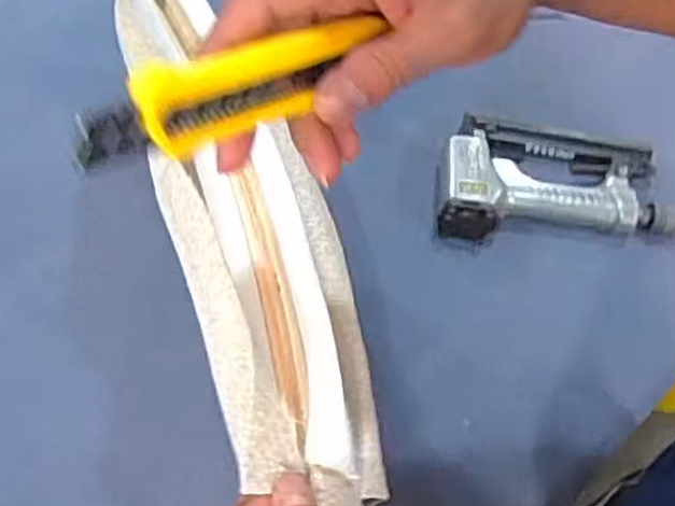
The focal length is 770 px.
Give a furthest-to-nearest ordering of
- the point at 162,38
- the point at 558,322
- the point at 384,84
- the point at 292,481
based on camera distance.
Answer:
the point at 558,322
the point at 162,38
the point at 292,481
the point at 384,84

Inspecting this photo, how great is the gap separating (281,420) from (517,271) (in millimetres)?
375

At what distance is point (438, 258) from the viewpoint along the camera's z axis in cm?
65.3

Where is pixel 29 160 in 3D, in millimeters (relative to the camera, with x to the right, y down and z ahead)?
(-274, -82, 682)

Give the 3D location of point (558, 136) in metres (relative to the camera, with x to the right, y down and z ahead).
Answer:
(0.206, -0.109, 0.721)

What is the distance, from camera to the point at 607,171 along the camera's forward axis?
71.0 centimetres

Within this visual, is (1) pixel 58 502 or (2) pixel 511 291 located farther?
(2) pixel 511 291

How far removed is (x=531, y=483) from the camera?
0.576m

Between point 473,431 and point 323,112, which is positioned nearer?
point 323,112

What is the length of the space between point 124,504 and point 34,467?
0.229 feet

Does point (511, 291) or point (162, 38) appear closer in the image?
point (162, 38)

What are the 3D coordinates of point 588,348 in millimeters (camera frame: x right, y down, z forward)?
(205, 78, 640)

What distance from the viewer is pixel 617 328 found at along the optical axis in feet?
2.142

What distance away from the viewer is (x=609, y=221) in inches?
26.80

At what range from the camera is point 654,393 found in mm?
633

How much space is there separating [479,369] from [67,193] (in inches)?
14.96

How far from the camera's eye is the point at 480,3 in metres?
0.279

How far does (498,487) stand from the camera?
1.863 feet

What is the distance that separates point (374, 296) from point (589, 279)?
0.199 m

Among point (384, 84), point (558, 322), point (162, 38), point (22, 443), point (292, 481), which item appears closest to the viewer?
point (384, 84)

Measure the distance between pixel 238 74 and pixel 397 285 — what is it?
38.1 centimetres

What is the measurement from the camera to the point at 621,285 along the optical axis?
67.7 cm

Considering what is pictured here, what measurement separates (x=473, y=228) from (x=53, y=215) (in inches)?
14.21
